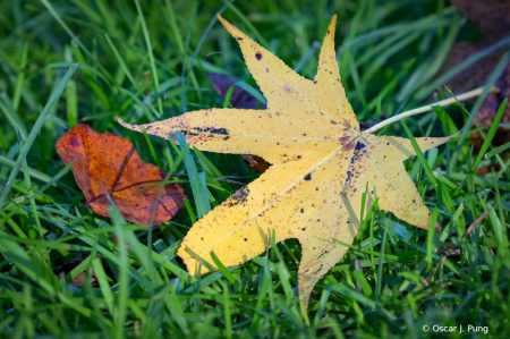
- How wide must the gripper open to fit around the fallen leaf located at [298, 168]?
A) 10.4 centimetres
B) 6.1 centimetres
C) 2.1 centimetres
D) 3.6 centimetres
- A) 10.4 centimetres
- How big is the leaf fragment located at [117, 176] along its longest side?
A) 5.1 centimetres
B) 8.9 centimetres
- A) 5.1 centimetres
